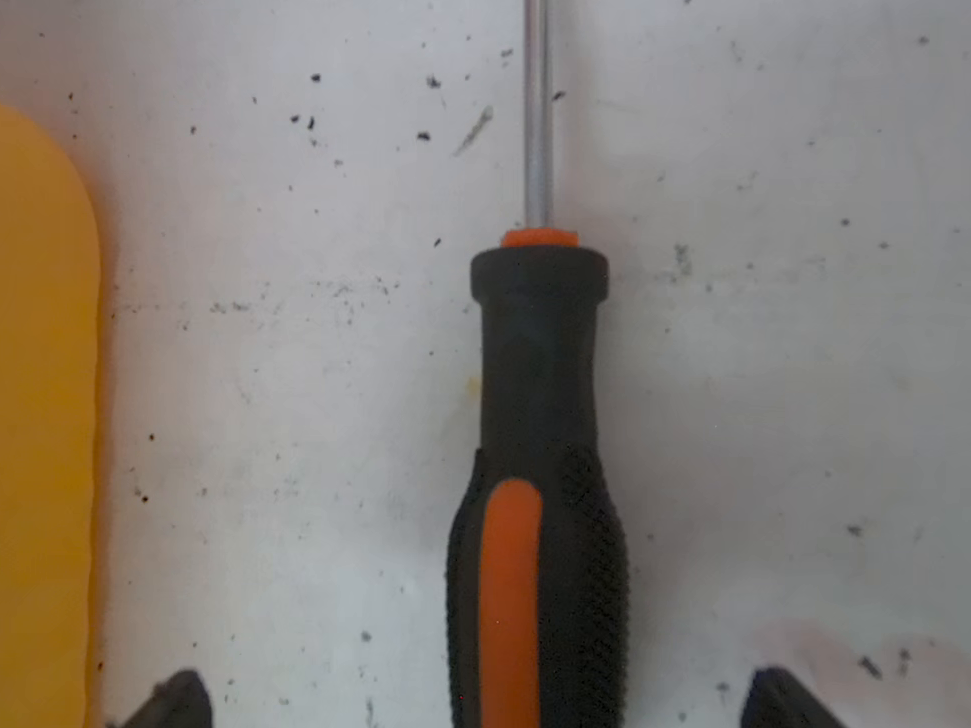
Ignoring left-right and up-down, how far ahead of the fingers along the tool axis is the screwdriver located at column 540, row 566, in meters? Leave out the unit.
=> 0.016
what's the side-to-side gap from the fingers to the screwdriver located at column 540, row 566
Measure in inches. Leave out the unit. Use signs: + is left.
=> -0.4
